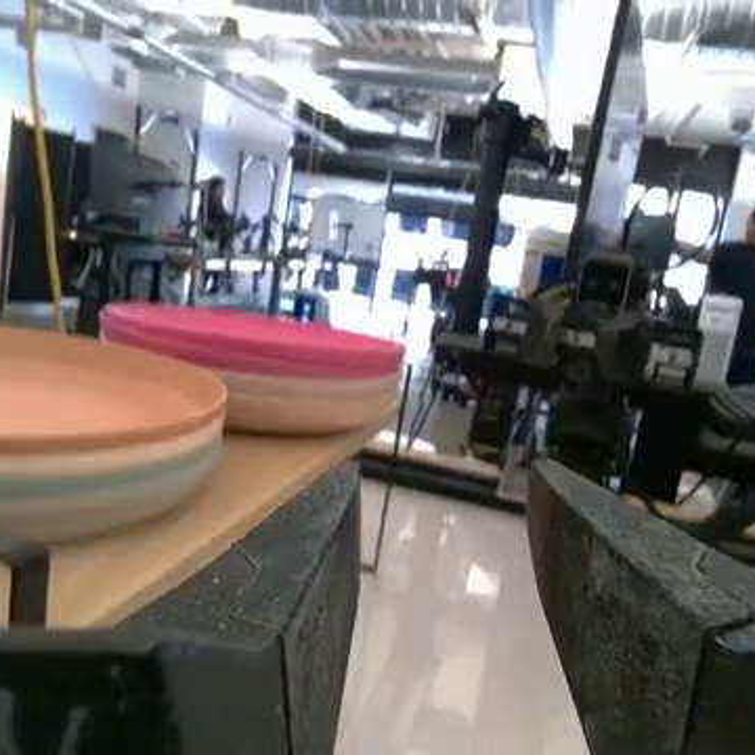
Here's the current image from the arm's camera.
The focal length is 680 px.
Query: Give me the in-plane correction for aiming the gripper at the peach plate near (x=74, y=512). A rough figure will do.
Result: left by 11 cm; down by 6 cm
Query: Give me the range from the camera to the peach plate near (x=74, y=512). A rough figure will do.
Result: 22 cm
